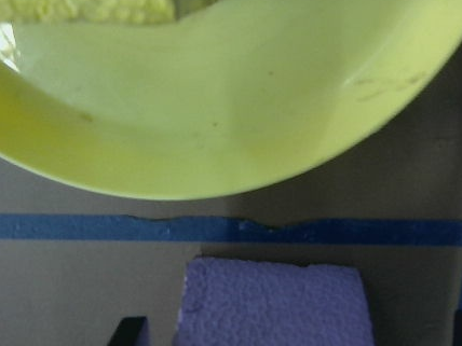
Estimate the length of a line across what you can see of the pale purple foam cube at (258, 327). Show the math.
Real span ≈ 5.6 cm
Endpoints: (177, 327), (371, 327)
Span in pixels = 371 - 177 = 194 px
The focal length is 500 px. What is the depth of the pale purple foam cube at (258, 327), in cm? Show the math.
Depth = focal length × real span / span in pixels = 500 × 5.6 / 194 = 14.4 cm
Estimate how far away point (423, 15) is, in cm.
13.9
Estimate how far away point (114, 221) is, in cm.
17.1
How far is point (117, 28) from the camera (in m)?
0.147
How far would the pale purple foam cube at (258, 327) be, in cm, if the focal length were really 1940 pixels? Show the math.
Depth = focal length × real span / span in pixels = 1940 × 5.6 / 194 = 56.0 cm
